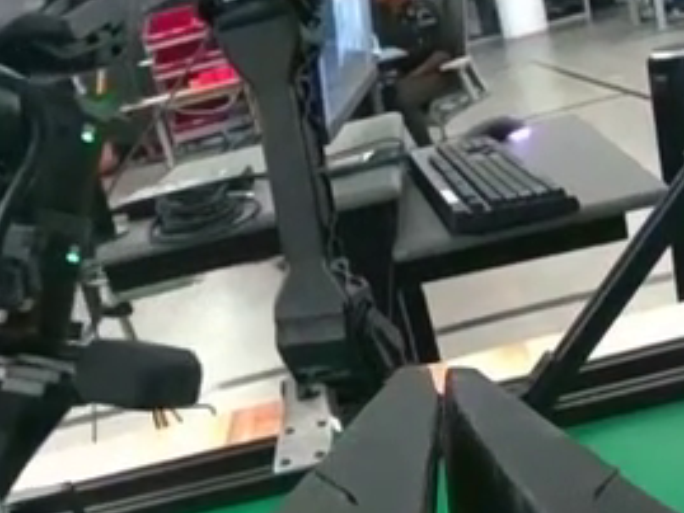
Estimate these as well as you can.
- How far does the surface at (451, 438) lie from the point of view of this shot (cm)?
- 9.0 centimeters
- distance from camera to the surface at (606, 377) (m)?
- 0.706 meters
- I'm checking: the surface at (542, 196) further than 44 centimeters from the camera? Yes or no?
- yes
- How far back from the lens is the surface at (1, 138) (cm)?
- 37.8 centimeters
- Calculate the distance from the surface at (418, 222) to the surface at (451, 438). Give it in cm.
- 104.3 centimeters
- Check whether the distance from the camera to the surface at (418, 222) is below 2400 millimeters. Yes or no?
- yes
